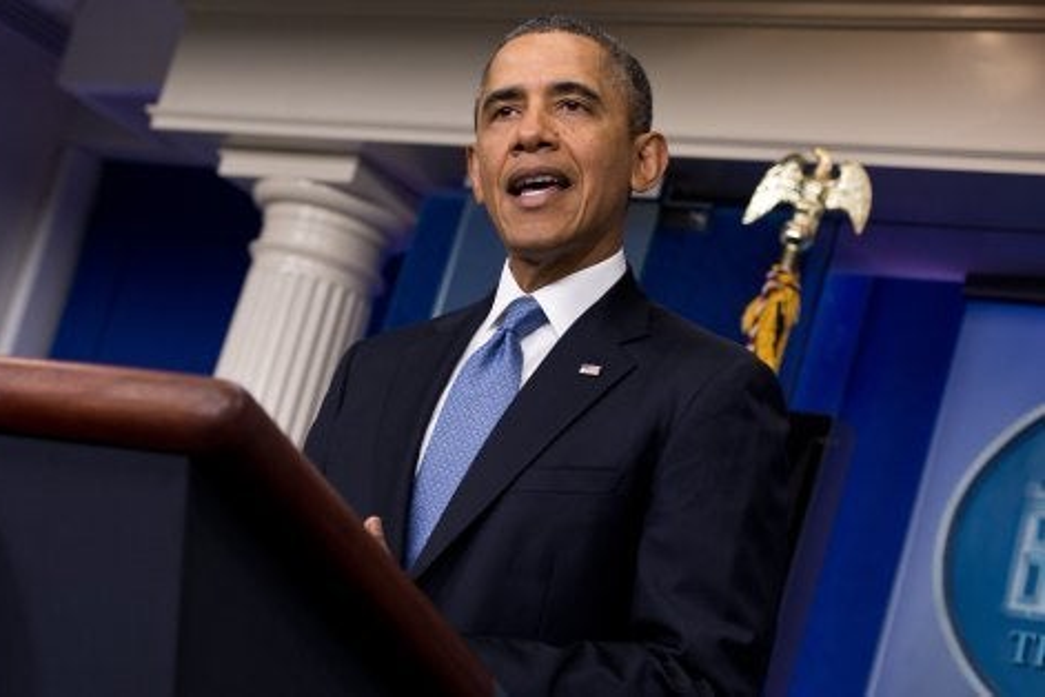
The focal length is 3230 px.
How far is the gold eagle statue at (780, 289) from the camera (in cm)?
470.4
